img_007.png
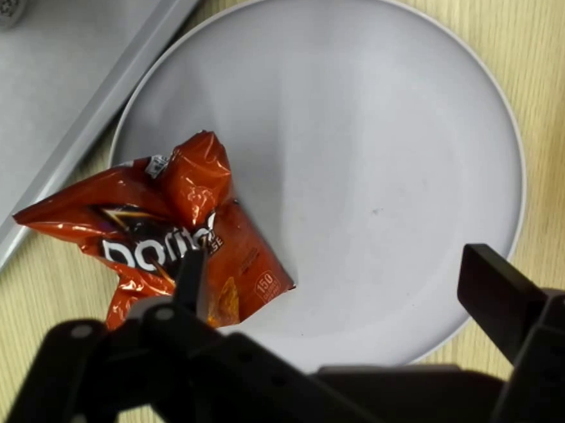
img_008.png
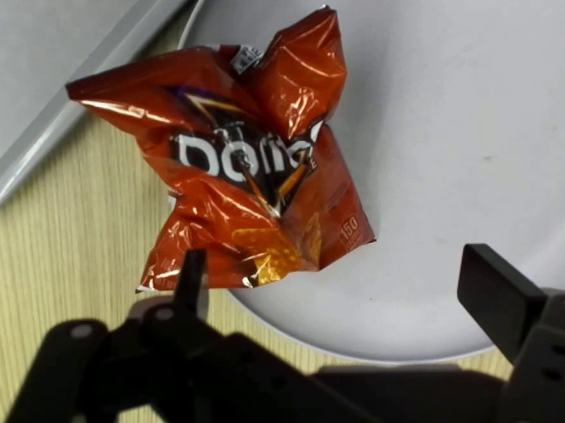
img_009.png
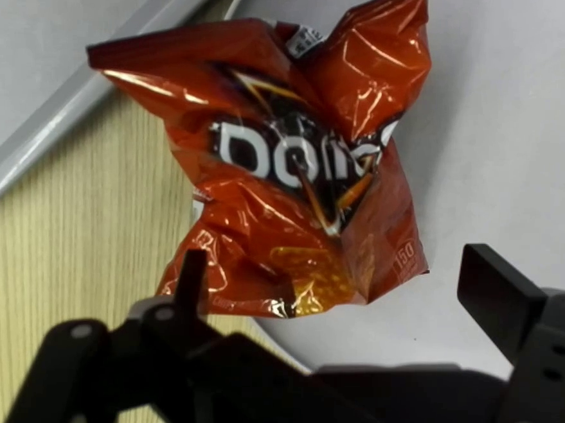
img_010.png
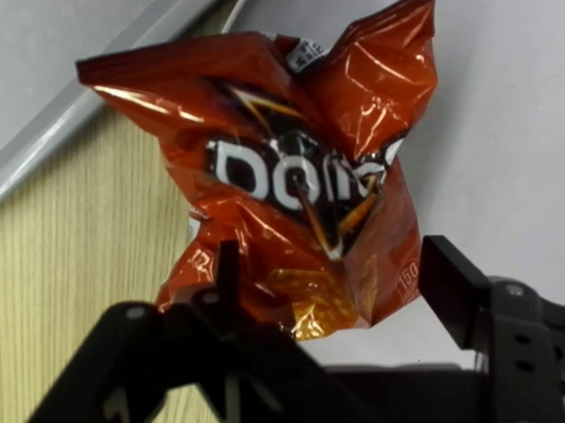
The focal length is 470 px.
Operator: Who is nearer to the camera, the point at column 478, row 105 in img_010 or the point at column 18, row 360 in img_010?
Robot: Should be the point at column 478, row 105 in img_010.
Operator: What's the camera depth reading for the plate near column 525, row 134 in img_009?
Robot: The plate near column 525, row 134 in img_009 sits about 22.2 centimetres away.
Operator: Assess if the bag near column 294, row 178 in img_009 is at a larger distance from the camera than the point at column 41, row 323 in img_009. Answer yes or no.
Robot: no
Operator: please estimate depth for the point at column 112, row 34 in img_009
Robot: Depth: 21.3 centimetres.
